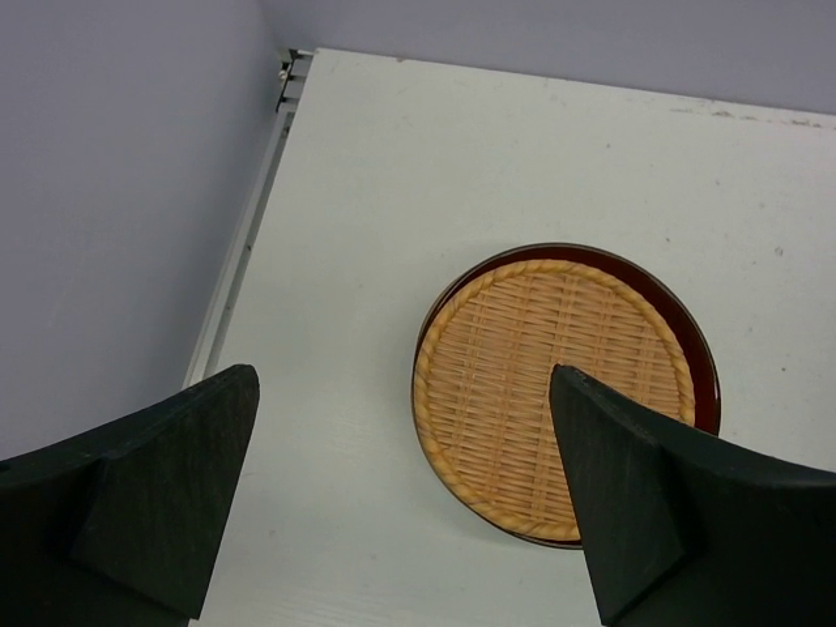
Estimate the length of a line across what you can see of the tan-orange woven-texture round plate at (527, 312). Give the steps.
True size ≈ 19.1 cm
Edge pixels: (438, 475), (668, 291)
Apparent size = √((668 − 438)² + (475 − 291)²) = 295 px
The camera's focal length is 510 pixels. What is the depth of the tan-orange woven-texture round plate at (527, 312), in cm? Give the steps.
Depth = focal length × true size / apparent size = 510 × 19.1 / 295 = 33.0 cm
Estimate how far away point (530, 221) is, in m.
0.454
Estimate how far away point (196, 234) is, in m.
0.446
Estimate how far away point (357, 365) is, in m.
0.417
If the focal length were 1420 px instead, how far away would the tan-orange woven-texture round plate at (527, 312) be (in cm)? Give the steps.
Depth = focal length × true size / apparent size = 1420 × 19.1 / 295 = 91.9 cm
